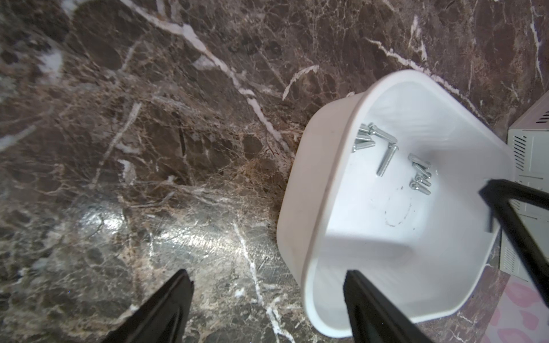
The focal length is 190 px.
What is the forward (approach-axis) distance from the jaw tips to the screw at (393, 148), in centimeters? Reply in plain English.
The approach depth from the fingertips to the screw at (393, 148) is about 13.1 cm.

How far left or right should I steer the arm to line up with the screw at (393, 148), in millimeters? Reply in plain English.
Taken left-right from the claw, the screw at (393, 148) is located 133 mm right.

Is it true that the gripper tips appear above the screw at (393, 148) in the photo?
No.

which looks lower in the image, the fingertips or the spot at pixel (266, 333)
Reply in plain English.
The spot at pixel (266, 333) is lower in the image.

